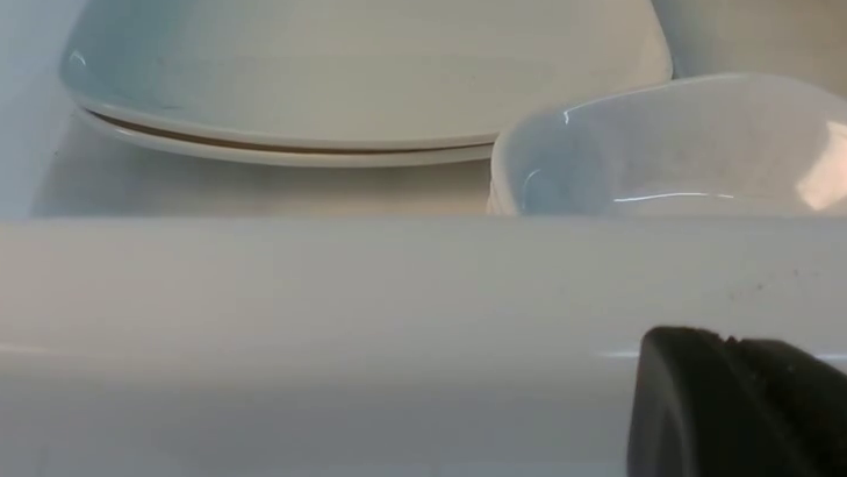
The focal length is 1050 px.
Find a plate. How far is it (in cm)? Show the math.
Position in the image: (346, 18)
Edge pixels: (81, 16), (654, 10)
Size in the image = √((654 − 81)² + (16 − 10)²) = 573 px
Real size ≈ 24.1 cm
Distance from the camera = focal length × real size / size in the image = 1050 × 24.1 / 573 = 44.2 cm
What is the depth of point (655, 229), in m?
0.138
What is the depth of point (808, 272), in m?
0.131
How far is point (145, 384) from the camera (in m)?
0.122
